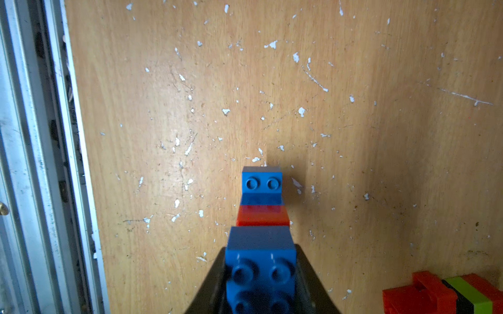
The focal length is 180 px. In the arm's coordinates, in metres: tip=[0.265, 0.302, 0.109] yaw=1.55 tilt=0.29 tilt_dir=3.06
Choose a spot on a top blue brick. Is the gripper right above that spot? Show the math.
Top blue brick: at (262, 179)
Spot straight below the gripper: (255, 255)
Gap right in the image ≈ 0.006 m
Gap up in the image ≈ 0.026 m
Image right, in the arm's axes = (cos(yaw), sin(yaw)) = (cos(1.55), sin(1.55)) = (0.021, 1.000)
Image up, in the arm's axes = (-sin(yaw), cos(yaw)) = (-1.000, 0.021)
Move = gap right × image right + gap up × image up = 0.006 × (0.021, 1.000) + 0.026 × (-1.000, 0.021) = (-0.026, 0.007) m
New position = tip + move = (0.265, 0.302) + (-0.026, 0.007) = (0.239, 0.309) m
Distance to move = √((-0.026)² + 0.007²) = 0.027 m
Lined up (within 0.02 m)? 0.027 ≥ 0.02, so no
